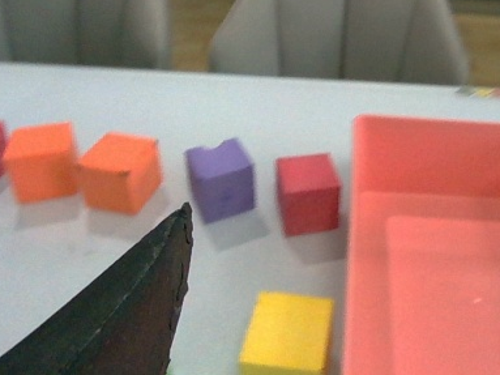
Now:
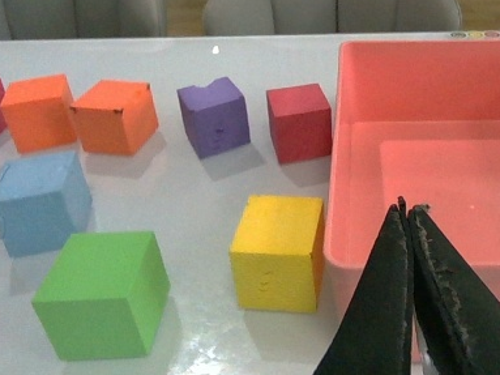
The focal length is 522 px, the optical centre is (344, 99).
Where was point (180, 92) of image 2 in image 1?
[189, 153]
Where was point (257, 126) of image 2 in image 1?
[263, 187]
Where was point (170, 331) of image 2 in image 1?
out of view
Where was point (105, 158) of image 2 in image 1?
[107, 216]
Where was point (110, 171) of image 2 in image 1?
[112, 232]
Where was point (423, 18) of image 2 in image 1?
[430, 66]
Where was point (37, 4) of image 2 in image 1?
[39, 19]
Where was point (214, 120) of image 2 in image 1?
[222, 188]
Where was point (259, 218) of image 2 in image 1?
[269, 323]
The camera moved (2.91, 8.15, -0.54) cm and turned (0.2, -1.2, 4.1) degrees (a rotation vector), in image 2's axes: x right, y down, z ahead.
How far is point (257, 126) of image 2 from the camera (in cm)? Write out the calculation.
Same point in image 1: (263, 187)
Lens distortion: small
Without the rotation = (263, 187) rotated by (-0.2, 1.2, -4.1) degrees = (281, 194)
Shift in y = 194 - 126 = 68 px
Pixels from centre = 194 - 99 = 95 px
Depth = (focal length * move down - pixels from centre * move ahead) / shift = (522 * 8.15 - 95 * (-0.54)) / 68 = (4254.3 - (-51.3)) / 68 = 4305.6 / 68 = 63.3 cm
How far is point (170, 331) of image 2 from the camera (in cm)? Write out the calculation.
Same point in image 1: out of view, so can't triangulate
Depth ≈ 38.4 cm
